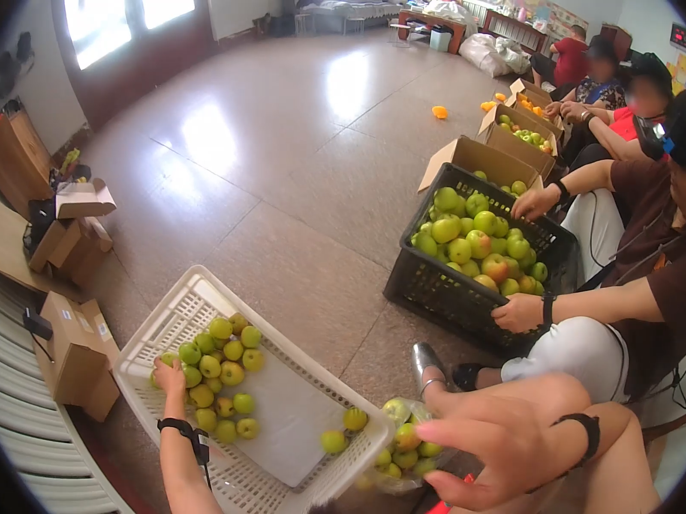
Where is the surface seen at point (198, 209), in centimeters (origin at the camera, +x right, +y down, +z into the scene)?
(-60.0, -19.0, 96.2)

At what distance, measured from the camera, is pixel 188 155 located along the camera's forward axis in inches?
47.19

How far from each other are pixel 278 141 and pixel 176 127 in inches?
37.39

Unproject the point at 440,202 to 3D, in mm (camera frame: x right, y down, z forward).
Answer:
(260, -145, 662)

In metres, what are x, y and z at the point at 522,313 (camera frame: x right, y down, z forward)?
(0.361, 0.118, 0.434)

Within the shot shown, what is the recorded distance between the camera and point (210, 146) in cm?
122.3

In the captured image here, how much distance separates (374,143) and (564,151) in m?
1.089

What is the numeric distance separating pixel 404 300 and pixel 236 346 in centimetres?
48.5

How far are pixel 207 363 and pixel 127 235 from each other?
2.600 feet

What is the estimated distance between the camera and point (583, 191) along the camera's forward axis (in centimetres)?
45.9

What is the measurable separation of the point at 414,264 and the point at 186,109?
6.896 ft

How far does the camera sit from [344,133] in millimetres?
1199

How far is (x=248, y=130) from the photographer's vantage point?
4.252 feet

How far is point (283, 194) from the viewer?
98.9 centimetres

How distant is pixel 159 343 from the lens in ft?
1.645

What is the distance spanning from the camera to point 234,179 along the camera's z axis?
3.448 feet

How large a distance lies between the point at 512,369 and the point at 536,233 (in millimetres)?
425

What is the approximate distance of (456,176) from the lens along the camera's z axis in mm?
680
